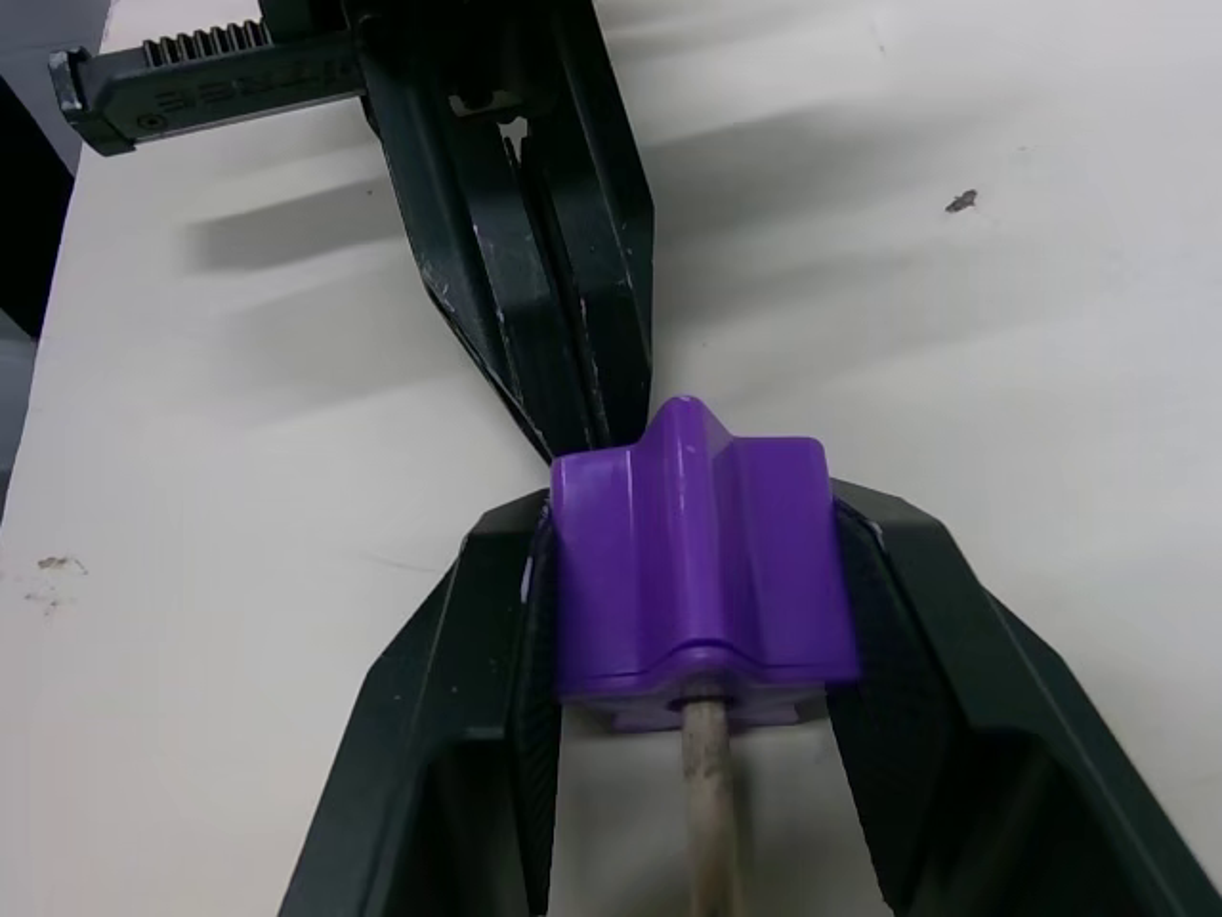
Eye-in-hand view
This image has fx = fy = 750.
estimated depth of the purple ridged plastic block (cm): 6.9
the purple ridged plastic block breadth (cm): 2.9
